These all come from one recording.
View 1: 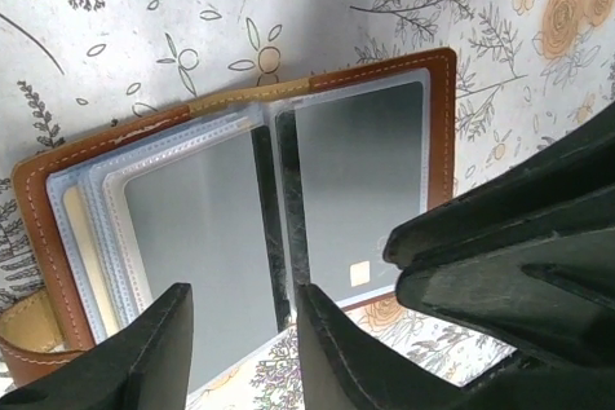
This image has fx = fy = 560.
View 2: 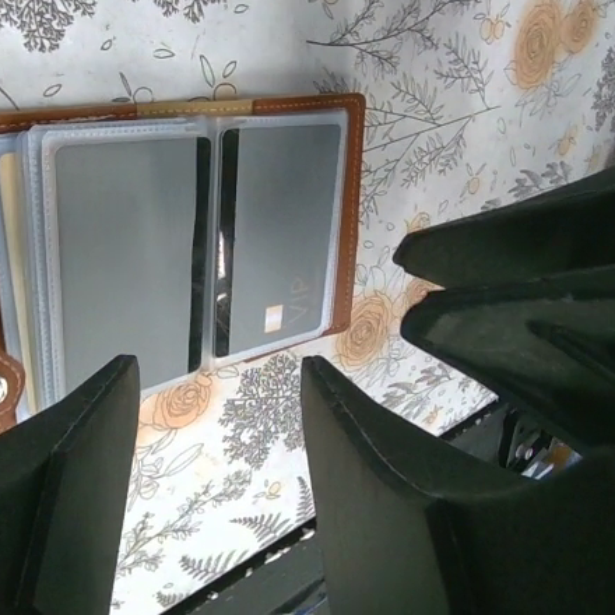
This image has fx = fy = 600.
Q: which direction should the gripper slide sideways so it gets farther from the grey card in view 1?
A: right
